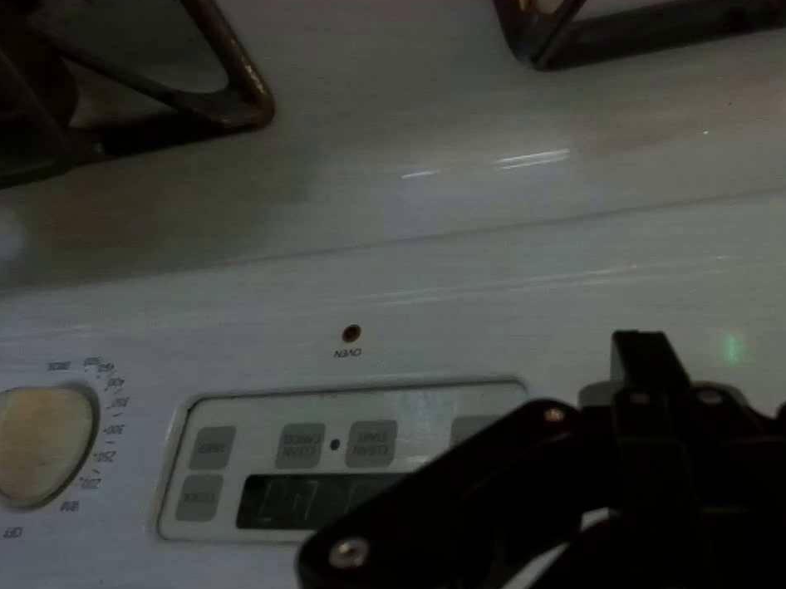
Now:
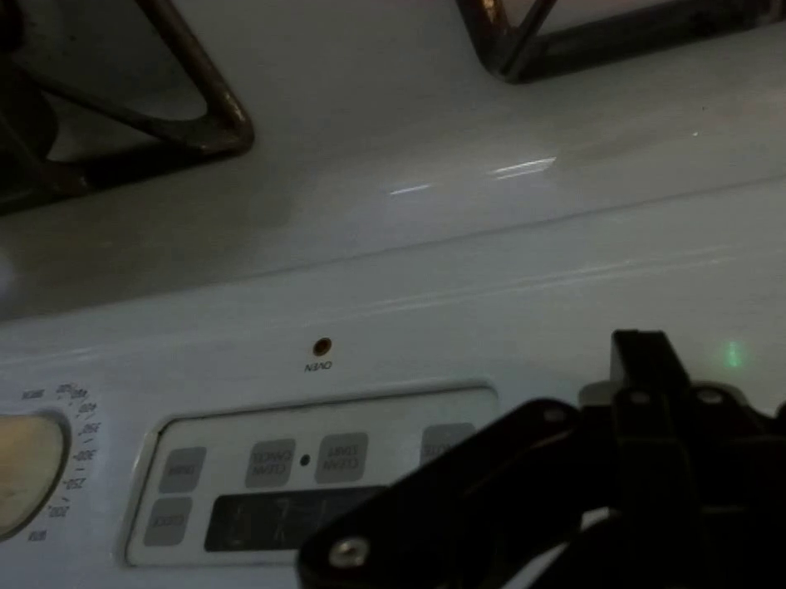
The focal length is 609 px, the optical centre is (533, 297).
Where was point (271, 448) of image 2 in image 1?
[300, 430]
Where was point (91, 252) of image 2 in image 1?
[105, 220]
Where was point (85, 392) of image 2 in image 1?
[112, 366]
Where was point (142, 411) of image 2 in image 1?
[170, 388]
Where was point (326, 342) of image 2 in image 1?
[355, 329]
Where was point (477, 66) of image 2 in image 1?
[505, 52]
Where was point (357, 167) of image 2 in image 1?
[378, 146]
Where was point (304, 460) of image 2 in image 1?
[334, 444]
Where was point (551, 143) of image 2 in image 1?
[576, 132]
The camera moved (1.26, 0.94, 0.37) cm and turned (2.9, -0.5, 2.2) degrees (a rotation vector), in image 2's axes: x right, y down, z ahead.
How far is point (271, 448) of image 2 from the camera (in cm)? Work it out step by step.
Same point in image 1: (300, 430)
Lens distortion: small
Without the rotation = (300, 430) rotated by (-2.9, 0.5, -2.2) degrees = (309, 471)
Shift in x = 309 − 271 = 38 px
Pixels from centre = 309 − 533 = -224 px
Depth = (focal length × move right − pixels from centre × move ahead) ÷ shift = (609 × 1.26 − (-224) × 0.37) ÷ 38 = (767.34 − (-82.88)) ÷ 38 = 850.22 ÷ 38 = 22.4 cm
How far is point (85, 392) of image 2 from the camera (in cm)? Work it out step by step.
Same point in image 1: (112, 366)
Lens distortion: small
Without the rotation = (112, 366) rotated by (-2.9, 0.5, -2.2) degrees = (120, 413)
Shift in x = 120 − 85 = 35 px
Pixels from centre = 120 − 533 = -413 px
Depth = (focal length × move right − pixels from centre × move ahead) ÷ shift = (609 × 1.26 − (-413) × 0.37) ÷ 35 = (767.34 − (-152.81)) ÷ 35 = 920.15 ÷ 35 = 26.3 cm
